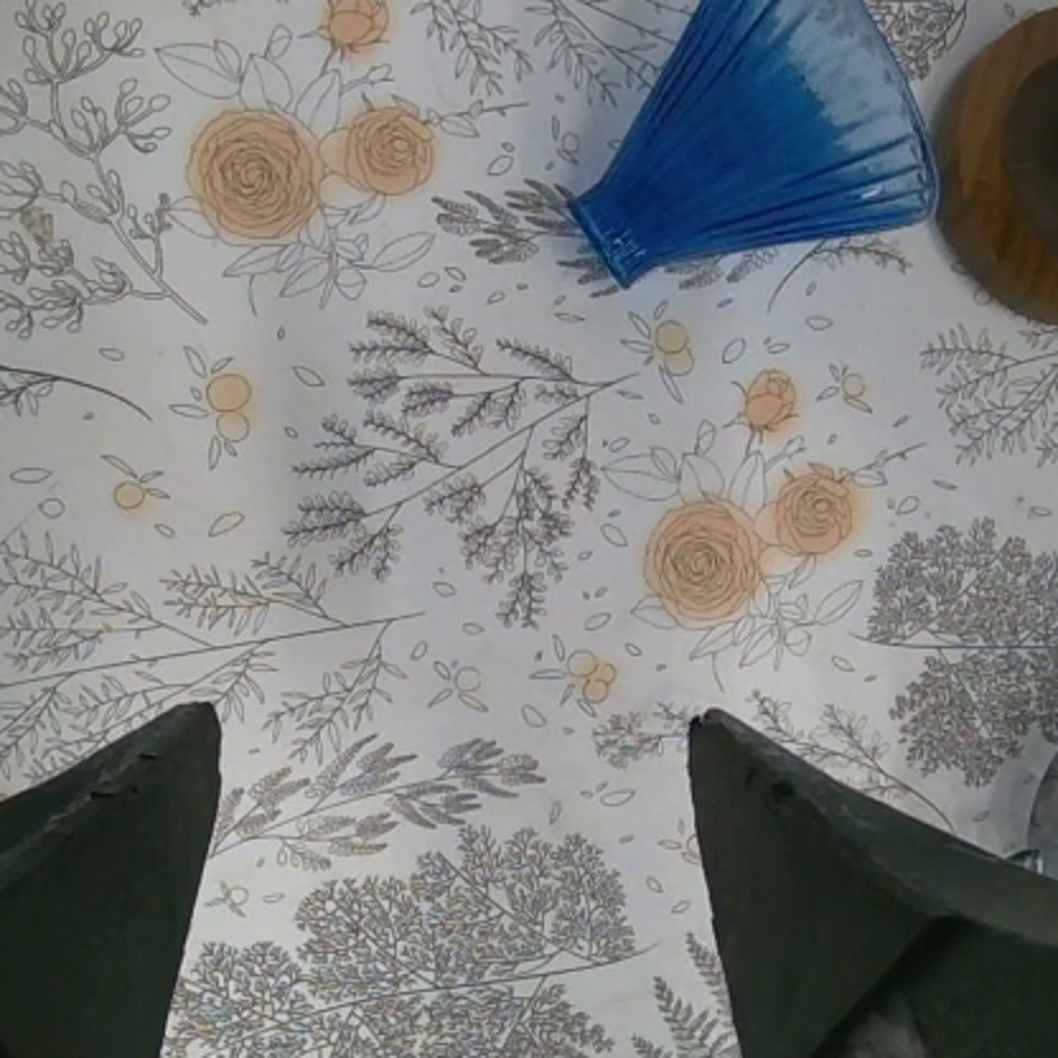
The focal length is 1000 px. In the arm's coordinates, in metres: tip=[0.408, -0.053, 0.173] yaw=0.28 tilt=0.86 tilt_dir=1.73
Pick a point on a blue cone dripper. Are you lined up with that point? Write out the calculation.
Blue cone dripper: at (776, 130)
Spot straight below the gripper: (379, 652)
Offset right in the picture ≈ 0.105 m
Offset up in the picture ≈ 0.148 m
Picture right, in the arm's axes = (cos(yaw), sin(yaw)) = (cos(0.28), sin(0.28)) = (0.961, 0.276)
Picture up, in the arm's axes = (-sin(yaw), cos(yaw)) = (-0.276, 0.961)
Move = offset right × picture right + offset up × picture up = 0.105 × (0.961, 0.276) + 0.148 × (-0.276, 0.961) = (0.060, 0.171) m
New position = tip + move = (0.408, -0.053) + (0.060, 0.171) = (0.468, 0.118) m
Length of the move = √(0.060² + 0.171²) = 0.181 m
Lined up (within 0.02 m)? 0.181 ≥ 0.02, so no
